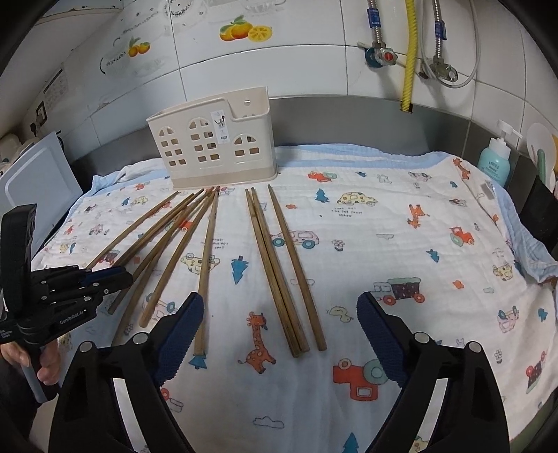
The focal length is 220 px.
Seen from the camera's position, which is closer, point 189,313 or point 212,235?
point 189,313

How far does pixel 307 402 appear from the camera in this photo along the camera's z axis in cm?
11.9

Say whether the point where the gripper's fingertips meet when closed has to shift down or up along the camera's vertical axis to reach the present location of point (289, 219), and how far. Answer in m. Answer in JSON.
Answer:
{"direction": "up", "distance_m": 0.057}

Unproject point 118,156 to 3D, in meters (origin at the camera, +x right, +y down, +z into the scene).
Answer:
(-0.429, -0.216, 0.426)

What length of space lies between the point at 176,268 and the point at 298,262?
5.40 inches

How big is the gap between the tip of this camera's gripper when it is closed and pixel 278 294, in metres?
0.058

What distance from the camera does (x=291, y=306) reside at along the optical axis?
17.6cm

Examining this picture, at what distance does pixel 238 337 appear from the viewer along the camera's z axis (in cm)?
16.2

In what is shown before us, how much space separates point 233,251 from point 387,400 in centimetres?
20.6

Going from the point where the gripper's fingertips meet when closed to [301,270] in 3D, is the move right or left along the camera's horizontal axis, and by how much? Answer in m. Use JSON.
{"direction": "right", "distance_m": 0.021}

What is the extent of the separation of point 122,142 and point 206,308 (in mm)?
499

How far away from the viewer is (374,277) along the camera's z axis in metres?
0.188

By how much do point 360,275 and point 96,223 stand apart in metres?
0.479

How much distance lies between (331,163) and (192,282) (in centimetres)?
29.6

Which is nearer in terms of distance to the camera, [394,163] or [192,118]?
[192,118]

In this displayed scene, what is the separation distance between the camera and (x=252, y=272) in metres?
0.208

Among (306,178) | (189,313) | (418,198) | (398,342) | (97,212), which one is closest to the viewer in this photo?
(398,342)

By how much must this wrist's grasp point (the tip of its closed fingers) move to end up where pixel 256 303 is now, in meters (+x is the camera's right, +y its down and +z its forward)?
(-0.020, 0.023, 0.055)

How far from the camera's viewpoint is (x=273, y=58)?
30.0cm

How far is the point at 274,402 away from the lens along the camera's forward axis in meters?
0.122

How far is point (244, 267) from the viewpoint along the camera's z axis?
0.213 meters

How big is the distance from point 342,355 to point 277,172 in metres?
0.292

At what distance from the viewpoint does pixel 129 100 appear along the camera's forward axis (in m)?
0.345

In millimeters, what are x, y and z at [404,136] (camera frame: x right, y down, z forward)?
(262, -209, 355)

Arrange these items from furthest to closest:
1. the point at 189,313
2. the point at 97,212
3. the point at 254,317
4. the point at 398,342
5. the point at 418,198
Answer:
the point at 97,212, the point at 418,198, the point at 254,317, the point at 189,313, the point at 398,342

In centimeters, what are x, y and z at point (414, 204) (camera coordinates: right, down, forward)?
(19.0, -4.6, 25.4)

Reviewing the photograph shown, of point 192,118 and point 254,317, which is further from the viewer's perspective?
point 192,118
